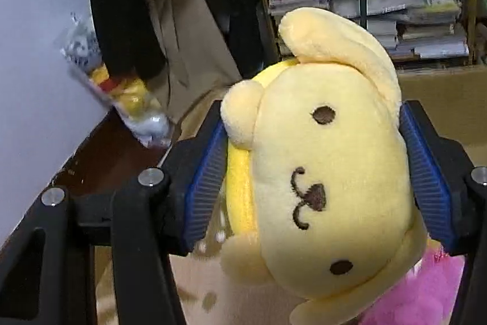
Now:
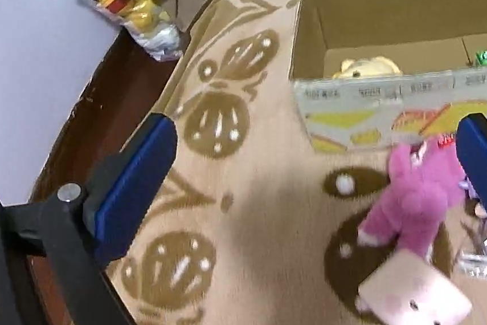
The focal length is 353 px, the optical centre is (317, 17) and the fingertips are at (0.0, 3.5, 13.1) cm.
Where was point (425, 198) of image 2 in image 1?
[420, 310]
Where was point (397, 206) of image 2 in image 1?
[390, 317]
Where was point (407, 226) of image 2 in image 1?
out of view
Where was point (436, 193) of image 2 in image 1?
[431, 305]
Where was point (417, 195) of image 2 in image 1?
[412, 307]
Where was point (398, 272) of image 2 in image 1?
out of view
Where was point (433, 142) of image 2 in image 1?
[430, 256]
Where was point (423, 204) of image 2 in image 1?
[417, 316]
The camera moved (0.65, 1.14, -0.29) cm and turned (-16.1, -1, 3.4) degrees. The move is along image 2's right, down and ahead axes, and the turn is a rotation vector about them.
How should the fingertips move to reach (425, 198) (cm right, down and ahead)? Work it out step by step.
In image 1: (420, 310)
Lens distortion: too large to triangulate
Estimated depth ≈ 23.6 cm
Right of the camera ≈ 8.4 cm
Down from the camera ≈ 13.9 cm
From the fingertips = (right, down, depth) − fingertips = (8.4, 13.9, 23.6) − (0.0, 3.5, 13.1) = (8.4, 10.4, 10.5) cm
Would closing now pinch that exact spot? no
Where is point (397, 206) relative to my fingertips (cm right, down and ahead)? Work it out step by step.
In image 1: (390, 317)
Lens distortion: too large to triangulate
Estimated depth ≈ 23.7 cm
Right of the camera ≈ 6.1 cm
Down from the camera ≈ 14.4 cm
From the fingertips = (right, down, depth) − fingertips = (6.1, 14.4, 23.7) − (0.0, 3.5, 13.1) = (6.1, 10.9, 10.6) cm
Would closing now pinch that exact spot? no
